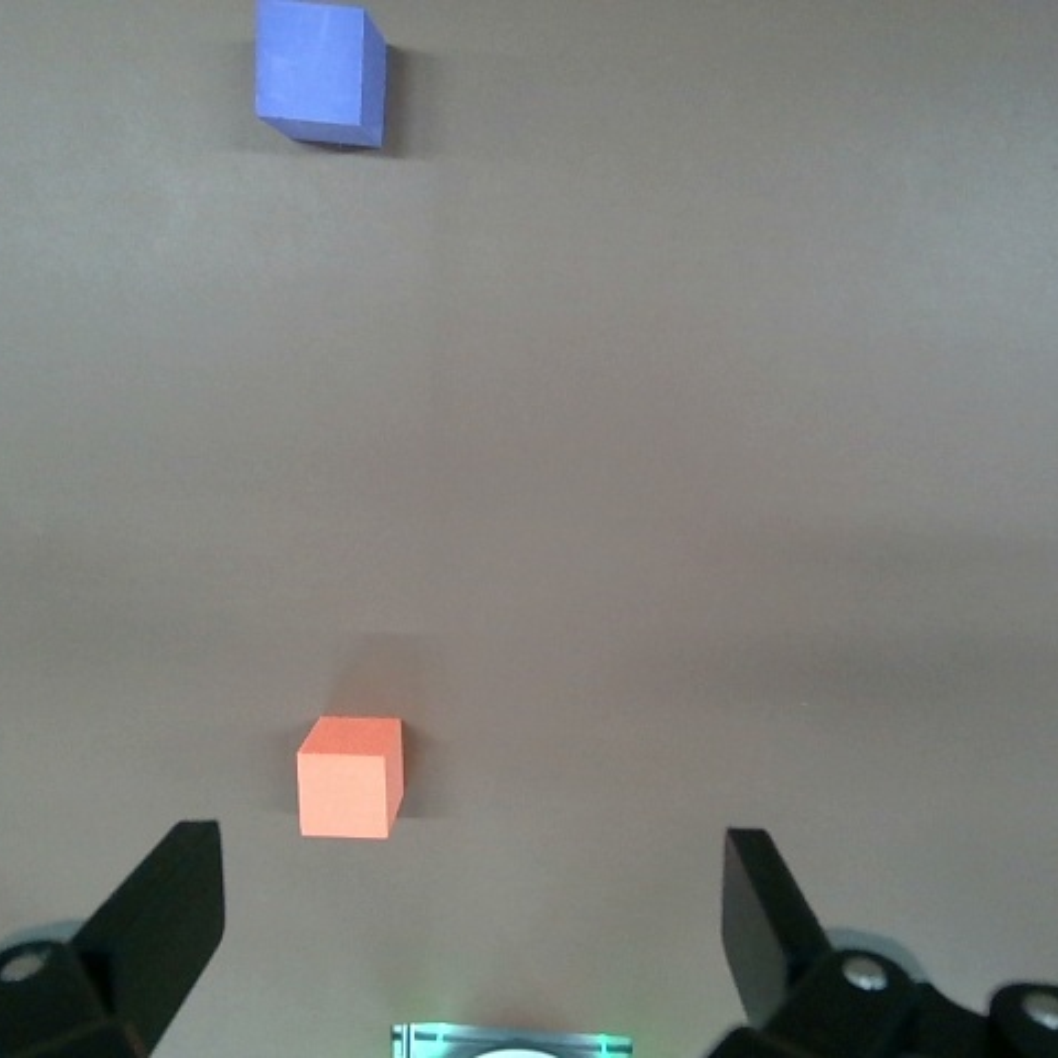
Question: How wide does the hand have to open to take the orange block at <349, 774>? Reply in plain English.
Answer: A gripper closing on the orange block at <349, 774> needs an opening of about 7.5 cm.

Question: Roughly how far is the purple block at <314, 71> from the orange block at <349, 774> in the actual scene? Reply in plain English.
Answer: The straight-line distance between the purple block at <314, 71> and the orange block at <349, 774> is 43.1 cm.

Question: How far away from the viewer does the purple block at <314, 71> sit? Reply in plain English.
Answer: From the viewpoint of this photo, the purple block at <314, 71> is 47.1 cm away.

